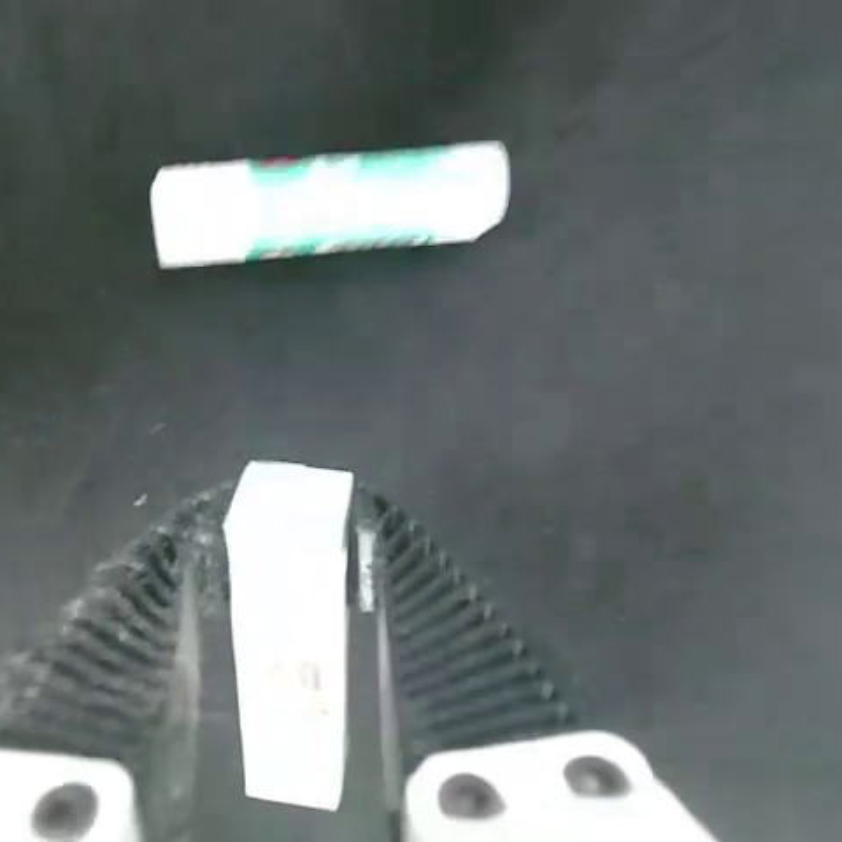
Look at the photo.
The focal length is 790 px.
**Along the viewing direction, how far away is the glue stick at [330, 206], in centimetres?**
20.1

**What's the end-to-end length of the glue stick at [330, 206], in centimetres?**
9.5

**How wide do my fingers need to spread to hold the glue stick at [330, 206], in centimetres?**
2.5

